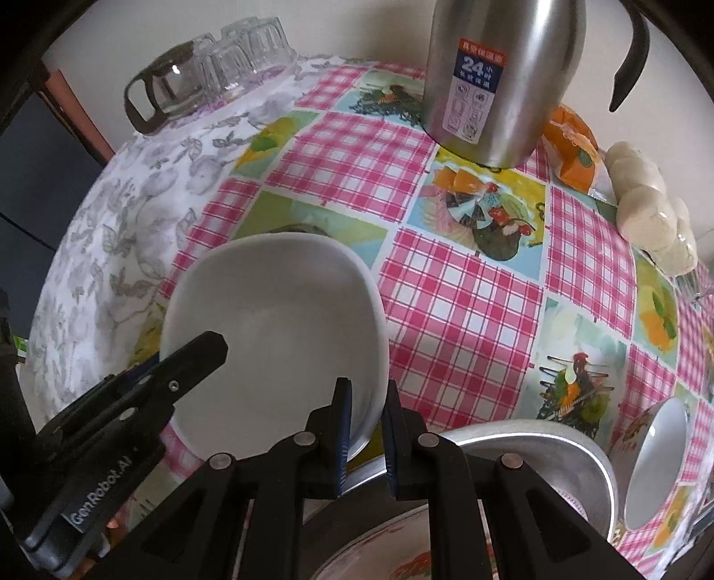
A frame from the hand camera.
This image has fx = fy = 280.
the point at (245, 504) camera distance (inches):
2.4
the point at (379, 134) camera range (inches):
8.7
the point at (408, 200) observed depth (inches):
7.8
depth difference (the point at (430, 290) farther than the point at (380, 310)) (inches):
2.4
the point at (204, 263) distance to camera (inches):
4.9
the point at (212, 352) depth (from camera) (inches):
4.7
